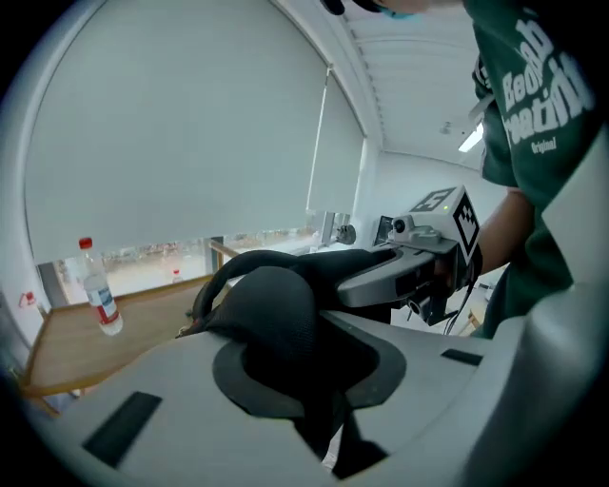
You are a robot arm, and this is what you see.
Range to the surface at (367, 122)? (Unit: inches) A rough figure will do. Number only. 84
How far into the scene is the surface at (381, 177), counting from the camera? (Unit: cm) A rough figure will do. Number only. 362
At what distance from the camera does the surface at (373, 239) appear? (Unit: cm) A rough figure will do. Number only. 395
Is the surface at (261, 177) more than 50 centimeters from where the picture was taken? yes
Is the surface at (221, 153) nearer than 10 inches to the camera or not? no
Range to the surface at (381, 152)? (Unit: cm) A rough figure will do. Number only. 349
